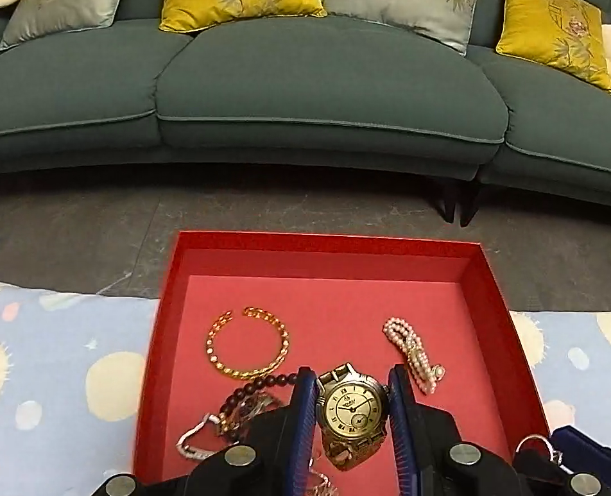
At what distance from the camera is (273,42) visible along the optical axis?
0.763 meters

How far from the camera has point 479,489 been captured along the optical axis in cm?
5.9

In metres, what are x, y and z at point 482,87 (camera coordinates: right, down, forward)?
(0.367, -0.355, 0.747)

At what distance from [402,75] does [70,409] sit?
2.504ft

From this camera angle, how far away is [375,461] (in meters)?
0.224

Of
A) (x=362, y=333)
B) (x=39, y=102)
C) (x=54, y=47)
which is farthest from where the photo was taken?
(x=54, y=47)

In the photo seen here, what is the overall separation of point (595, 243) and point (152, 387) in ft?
4.232

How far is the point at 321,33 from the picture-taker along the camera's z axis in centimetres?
81.5

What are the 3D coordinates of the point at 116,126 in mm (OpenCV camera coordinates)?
(-377, -242, 699)

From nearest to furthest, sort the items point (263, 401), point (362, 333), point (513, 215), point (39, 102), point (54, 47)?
point (263, 401) < point (362, 333) < point (39, 102) < point (54, 47) < point (513, 215)

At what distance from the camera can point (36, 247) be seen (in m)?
0.843

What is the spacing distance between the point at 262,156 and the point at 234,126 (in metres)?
0.104

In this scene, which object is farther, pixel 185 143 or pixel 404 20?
pixel 404 20

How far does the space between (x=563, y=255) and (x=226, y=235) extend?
1.030 meters

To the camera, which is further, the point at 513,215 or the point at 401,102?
the point at 513,215

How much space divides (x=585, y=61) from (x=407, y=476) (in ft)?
4.234

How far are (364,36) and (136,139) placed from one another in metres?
0.548

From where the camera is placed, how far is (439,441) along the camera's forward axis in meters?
0.079

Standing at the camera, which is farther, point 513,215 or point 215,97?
point 513,215

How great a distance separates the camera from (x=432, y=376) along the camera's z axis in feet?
0.847

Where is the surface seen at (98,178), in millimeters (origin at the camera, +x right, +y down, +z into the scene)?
(-602, -208, 1031)

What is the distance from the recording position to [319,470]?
21.9cm

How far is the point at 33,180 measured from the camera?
1023 millimetres
